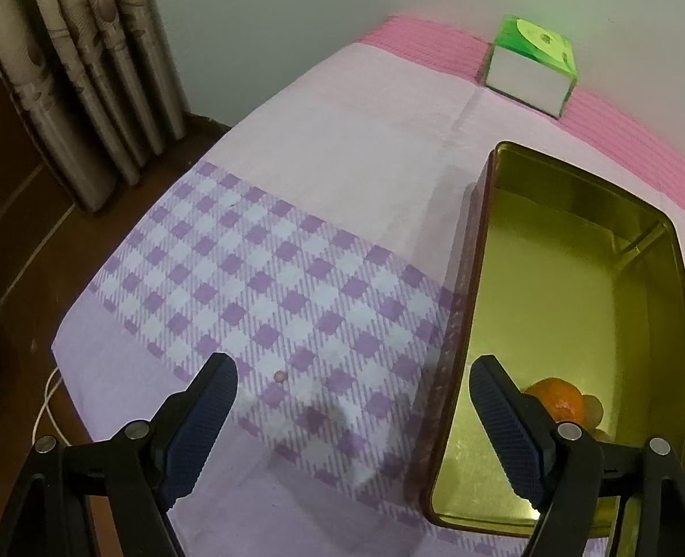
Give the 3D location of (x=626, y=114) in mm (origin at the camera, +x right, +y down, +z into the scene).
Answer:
(395, -223, 329)

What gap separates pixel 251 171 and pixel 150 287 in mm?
116

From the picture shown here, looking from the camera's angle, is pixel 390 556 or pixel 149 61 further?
pixel 149 61

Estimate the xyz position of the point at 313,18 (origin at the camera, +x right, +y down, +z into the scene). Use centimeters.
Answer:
(-5.3, -45.0, 48.9)

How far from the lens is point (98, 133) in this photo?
0.69 metres

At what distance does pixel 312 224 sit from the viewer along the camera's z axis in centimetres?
23.4

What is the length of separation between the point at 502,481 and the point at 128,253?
0.29 m

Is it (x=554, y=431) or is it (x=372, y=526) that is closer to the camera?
(x=554, y=431)

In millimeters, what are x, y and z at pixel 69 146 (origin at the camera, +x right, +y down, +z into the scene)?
(-691, -319, 639)

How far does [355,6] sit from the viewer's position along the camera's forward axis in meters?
0.44

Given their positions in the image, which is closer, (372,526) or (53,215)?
(372,526)

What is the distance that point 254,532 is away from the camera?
14.9cm

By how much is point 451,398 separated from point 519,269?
12.2 centimetres

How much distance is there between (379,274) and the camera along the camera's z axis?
0.22 metres

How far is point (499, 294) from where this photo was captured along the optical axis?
212 millimetres

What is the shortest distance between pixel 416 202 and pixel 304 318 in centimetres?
11.4

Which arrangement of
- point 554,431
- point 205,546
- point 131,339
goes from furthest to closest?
1. point 131,339
2. point 205,546
3. point 554,431

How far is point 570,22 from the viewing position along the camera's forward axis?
0.28 metres

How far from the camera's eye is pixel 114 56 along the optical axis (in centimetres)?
59.6

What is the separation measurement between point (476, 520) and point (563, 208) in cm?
23.5

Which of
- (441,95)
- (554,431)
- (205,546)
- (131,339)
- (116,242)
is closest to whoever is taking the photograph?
(554,431)

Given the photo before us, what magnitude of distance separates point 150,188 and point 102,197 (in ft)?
0.51

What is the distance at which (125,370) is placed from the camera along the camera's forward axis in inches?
7.31
